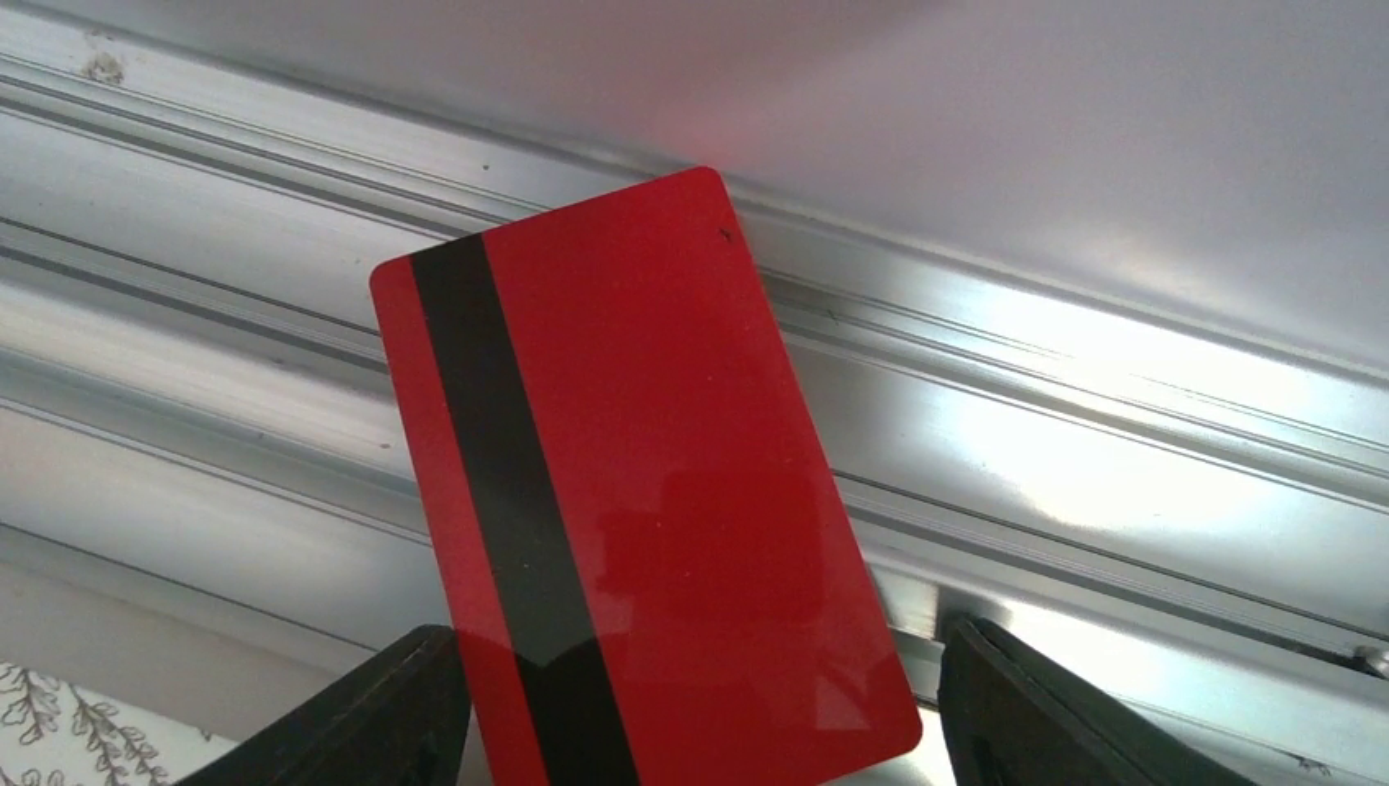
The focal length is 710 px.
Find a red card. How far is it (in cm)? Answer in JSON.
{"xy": [639, 492], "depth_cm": 9.1}
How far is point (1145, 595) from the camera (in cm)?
11.0
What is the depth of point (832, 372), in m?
0.118
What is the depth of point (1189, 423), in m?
0.114
